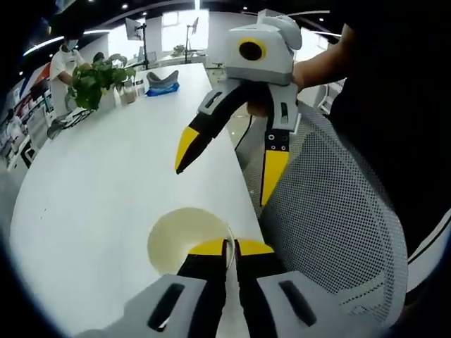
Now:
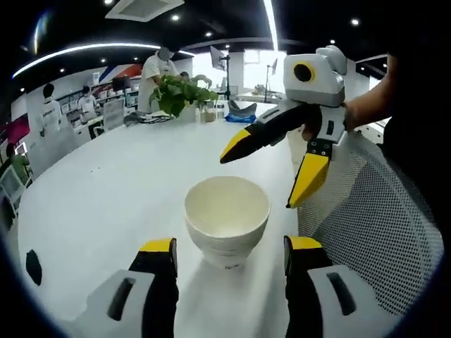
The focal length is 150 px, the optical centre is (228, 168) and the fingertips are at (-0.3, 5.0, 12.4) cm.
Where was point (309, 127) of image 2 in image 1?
[252, 102]
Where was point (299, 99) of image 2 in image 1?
[241, 76]
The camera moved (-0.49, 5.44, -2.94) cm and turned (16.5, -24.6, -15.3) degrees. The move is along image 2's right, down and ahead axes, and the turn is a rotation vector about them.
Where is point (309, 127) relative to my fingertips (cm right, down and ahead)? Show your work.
Match in image 1: (252, 102)
Lens distortion: too large to triangulate
Depth by eye ≈ 18.6 cm
Right of the camera ≈ 11.5 cm
Down from the camera ≈ -5.8 cm
Offset = (right, down, depth) - fingertips = (11.5, -5.8, 18.6) - (-0.3, 5.0, 12.4) = (11.8, -10.8, 6.2) cm
Would the fingertips close on that exact spot? no
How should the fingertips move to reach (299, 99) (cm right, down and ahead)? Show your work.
Match in image 1: (241, 76)
Lens distortion: too large to triangulate
Depth by eye ≈ 16.6 cm
Right of the camera ≈ 9.3 cm
Down from the camera ≈ -9.1 cm
Offset = (right, down, depth) - fingertips = (9.3, -9.1, 16.6) - (-0.3, 5.0, 12.4) = (9.6, -14.1, 4.2) cm
Would the fingertips close on that exact spot? no
